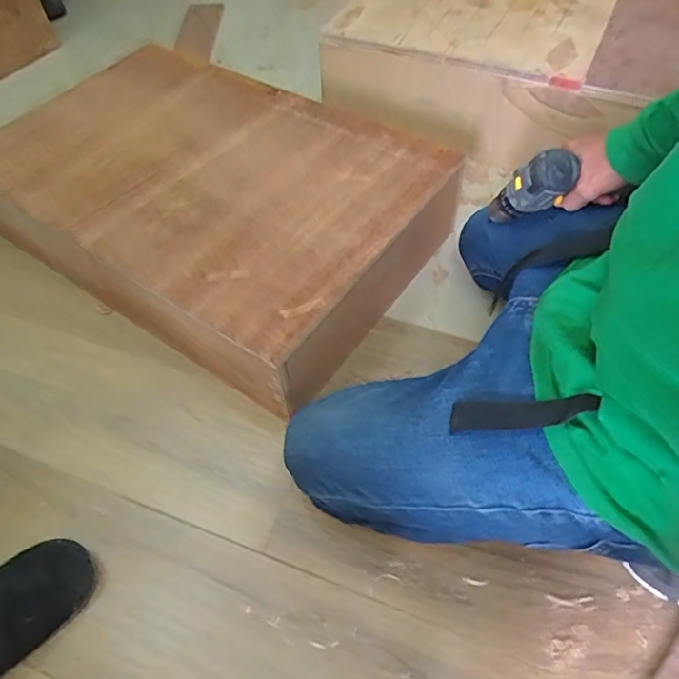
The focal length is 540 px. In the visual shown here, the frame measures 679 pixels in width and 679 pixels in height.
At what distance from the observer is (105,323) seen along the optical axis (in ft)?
2.949

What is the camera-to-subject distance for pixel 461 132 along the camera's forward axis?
41.02 inches

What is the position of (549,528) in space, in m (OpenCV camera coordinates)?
(0.185, 0.166, 0.482)

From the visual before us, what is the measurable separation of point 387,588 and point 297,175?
23.89 inches

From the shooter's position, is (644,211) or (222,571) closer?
(644,211)

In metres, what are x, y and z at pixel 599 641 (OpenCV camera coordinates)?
(0.287, 0.333, 0.606)

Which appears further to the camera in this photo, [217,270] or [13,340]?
[13,340]

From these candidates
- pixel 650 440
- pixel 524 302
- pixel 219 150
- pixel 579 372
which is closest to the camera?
pixel 650 440

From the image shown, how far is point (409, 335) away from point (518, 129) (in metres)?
0.519

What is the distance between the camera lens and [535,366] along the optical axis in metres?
0.510

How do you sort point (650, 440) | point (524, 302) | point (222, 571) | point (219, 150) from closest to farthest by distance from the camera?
point (650, 440), point (524, 302), point (222, 571), point (219, 150)

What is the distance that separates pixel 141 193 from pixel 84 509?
1.578 feet

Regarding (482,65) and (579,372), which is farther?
(482,65)

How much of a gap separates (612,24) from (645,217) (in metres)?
0.863

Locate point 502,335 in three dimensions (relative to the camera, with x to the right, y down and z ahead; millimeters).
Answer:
(172, -4, 574)

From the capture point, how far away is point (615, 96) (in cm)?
92.1

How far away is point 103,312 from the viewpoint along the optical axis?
90.7cm

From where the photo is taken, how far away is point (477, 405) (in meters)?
0.516

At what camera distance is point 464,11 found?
1059mm

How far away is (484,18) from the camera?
1.044 m

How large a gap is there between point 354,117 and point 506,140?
32.7cm

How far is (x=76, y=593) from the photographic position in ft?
2.056

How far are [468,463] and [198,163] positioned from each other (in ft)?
2.176
